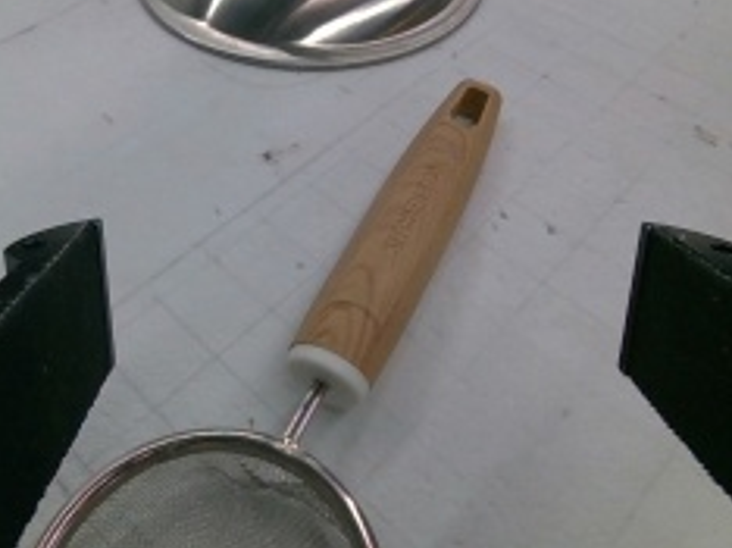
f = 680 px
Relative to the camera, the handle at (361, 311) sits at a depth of 15.9cm.
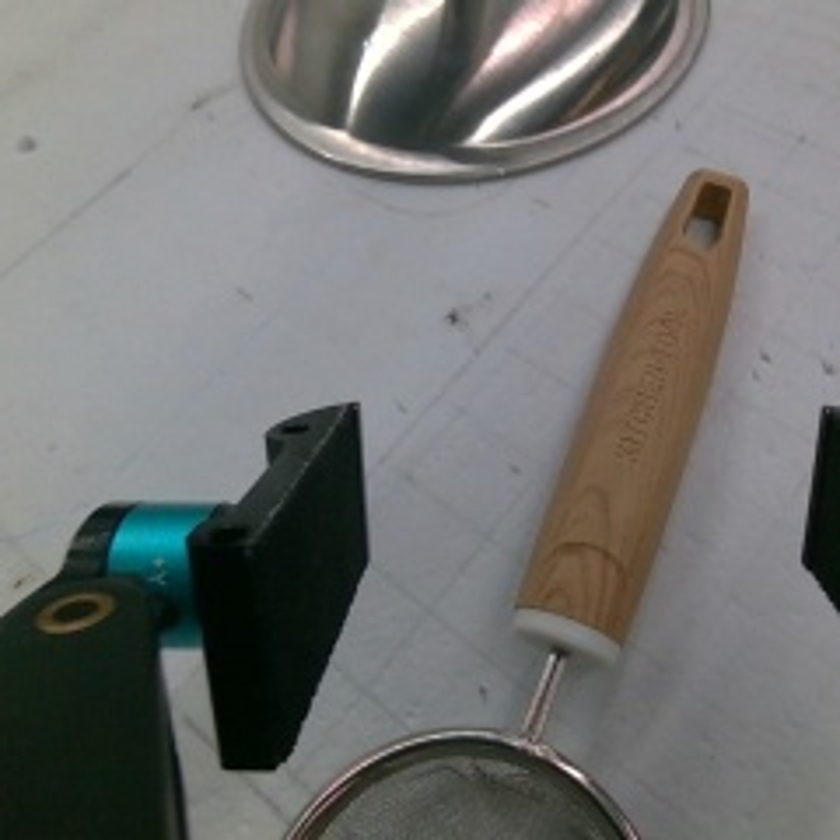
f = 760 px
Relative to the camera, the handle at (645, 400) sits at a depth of 15.5cm.
